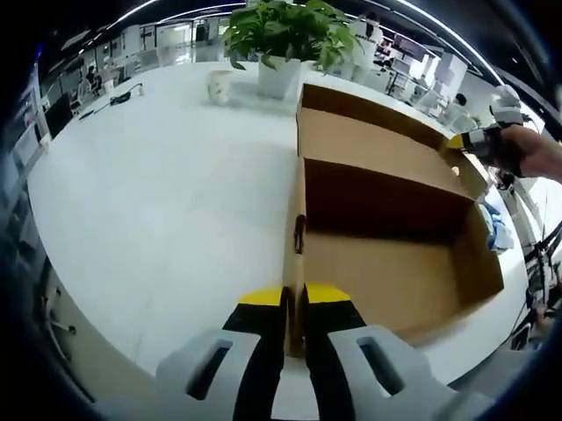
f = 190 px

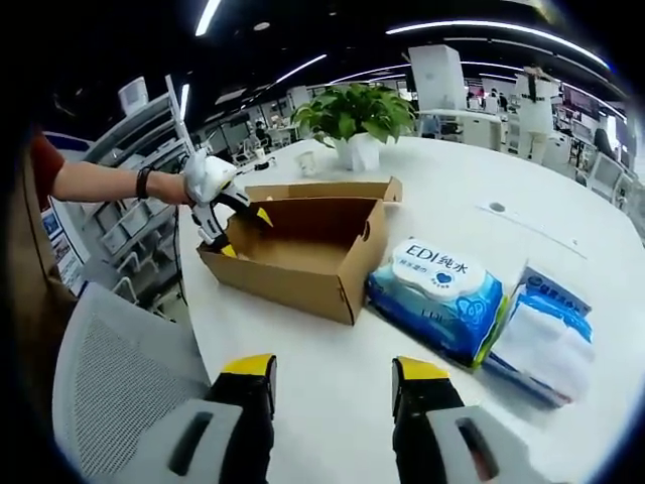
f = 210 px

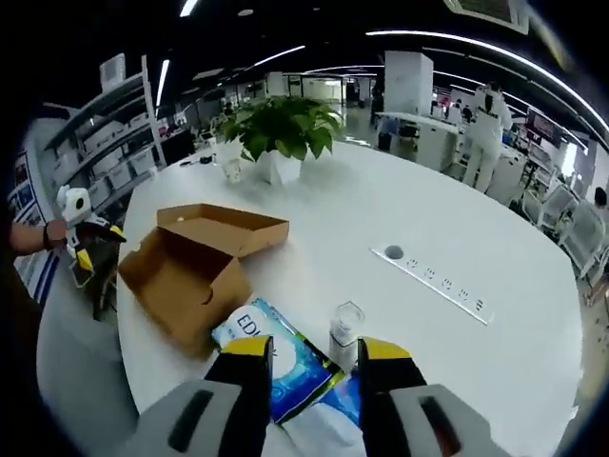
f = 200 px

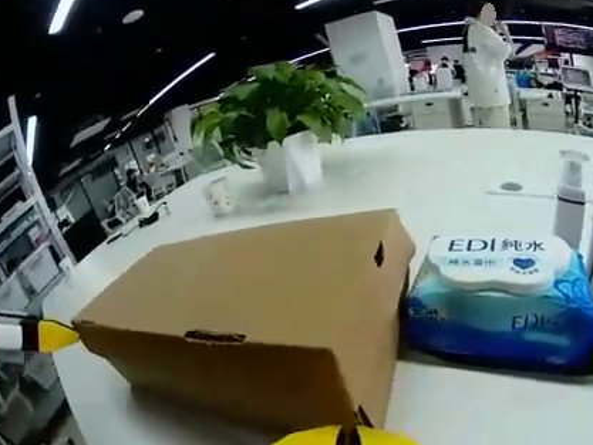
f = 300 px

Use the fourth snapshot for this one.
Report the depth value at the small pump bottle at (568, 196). 17.5cm
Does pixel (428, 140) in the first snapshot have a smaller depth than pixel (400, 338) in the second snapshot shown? No
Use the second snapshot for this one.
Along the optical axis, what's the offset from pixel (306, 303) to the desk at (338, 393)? -6.9cm
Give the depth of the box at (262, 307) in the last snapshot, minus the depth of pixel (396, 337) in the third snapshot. -12.9cm
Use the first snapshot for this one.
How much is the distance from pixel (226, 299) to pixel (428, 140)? 42.9cm
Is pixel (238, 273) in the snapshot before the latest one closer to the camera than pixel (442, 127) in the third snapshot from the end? Yes
